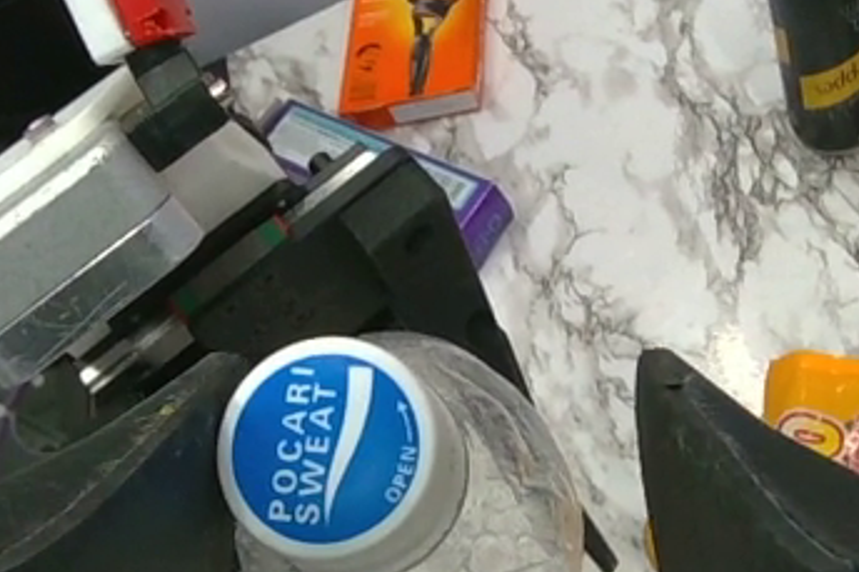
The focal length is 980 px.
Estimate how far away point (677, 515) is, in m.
0.12
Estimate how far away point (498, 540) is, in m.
0.15
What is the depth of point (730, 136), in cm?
59.1
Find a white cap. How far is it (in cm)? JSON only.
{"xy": [343, 463], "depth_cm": 12.1}
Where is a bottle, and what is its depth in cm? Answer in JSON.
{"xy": [400, 490], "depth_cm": 12.2}
